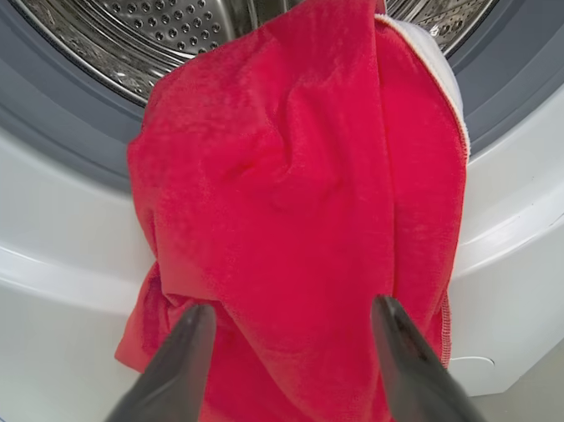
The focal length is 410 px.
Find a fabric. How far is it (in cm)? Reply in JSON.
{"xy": [299, 148], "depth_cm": 18.7}
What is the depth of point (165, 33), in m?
0.467
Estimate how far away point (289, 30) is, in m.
0.214
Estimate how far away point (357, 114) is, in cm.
18.5
